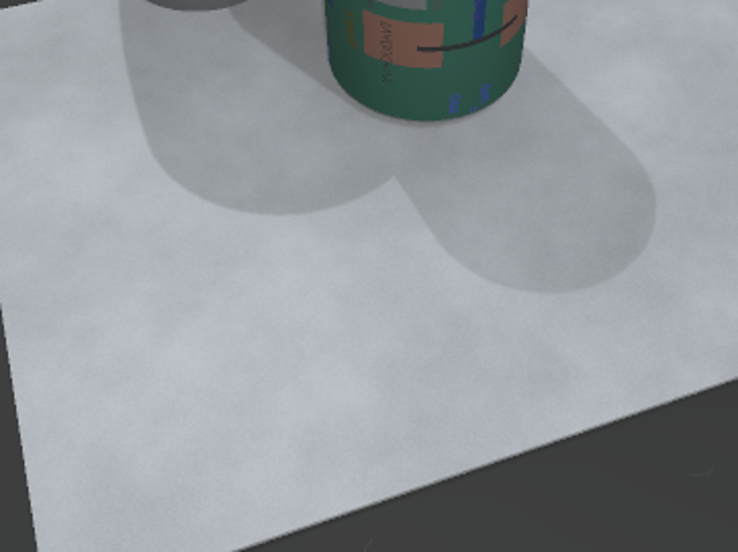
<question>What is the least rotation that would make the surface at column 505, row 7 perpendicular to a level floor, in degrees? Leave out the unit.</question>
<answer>0</answer>
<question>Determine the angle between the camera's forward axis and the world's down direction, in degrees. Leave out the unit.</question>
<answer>34</answer>
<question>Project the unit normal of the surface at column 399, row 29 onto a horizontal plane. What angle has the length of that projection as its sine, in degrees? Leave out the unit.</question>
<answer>90</answer>
